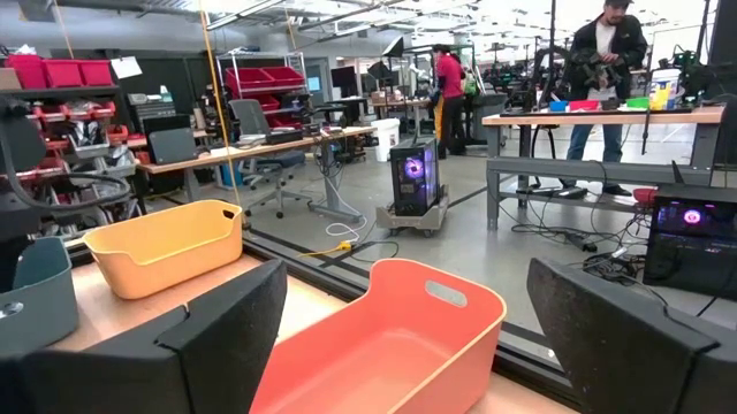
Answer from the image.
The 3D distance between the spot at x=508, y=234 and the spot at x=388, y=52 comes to 3.19 m.
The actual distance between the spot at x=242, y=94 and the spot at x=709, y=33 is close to 3.69 m.
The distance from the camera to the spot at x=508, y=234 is 2.47 m.
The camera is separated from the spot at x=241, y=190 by 3.63 m.
